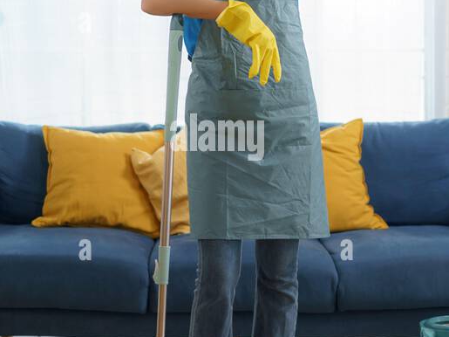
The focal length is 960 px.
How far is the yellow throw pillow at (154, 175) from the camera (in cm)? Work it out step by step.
Opposite edges: (178, 132), (184, 234)
Physical size ~ 36.0 cm
Size in the image = sqrt((184 - 178)**2 + (234 - 132)**2) = 102 px
Distance = focal length * physical size / size in the image = 960 * 36.0 / 102 = 338.8 cm
